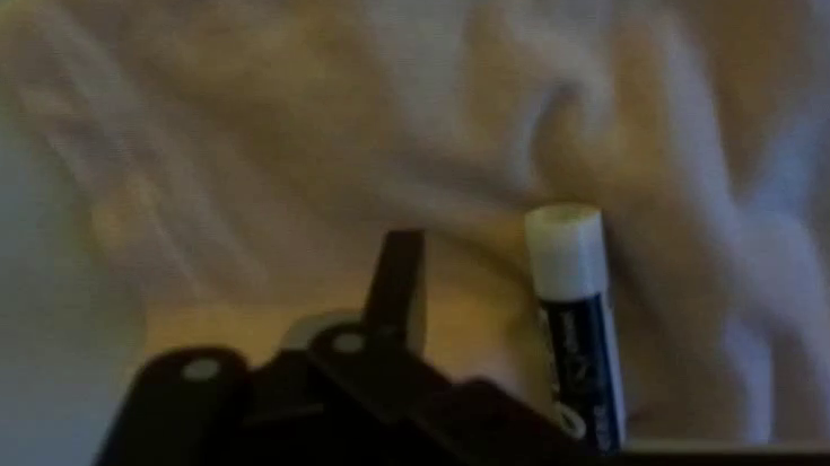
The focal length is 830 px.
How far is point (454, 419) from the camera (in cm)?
9.1
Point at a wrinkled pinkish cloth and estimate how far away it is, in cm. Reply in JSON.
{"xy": [783, 73], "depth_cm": 19.2}
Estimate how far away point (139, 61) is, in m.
0.23
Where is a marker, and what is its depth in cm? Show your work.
Location: (579, 354)
Endpoints: (547, 333), (614, 325)
Apparent size = sqrt((614 - 547)^2 + (333 - 325)^2) = 67 px
Actual size: about 1.8 cm
Depth = focal length * actual size / apparent size = 830 * 1.8 / 67 = 22.3 cm
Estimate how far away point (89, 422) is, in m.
0.27
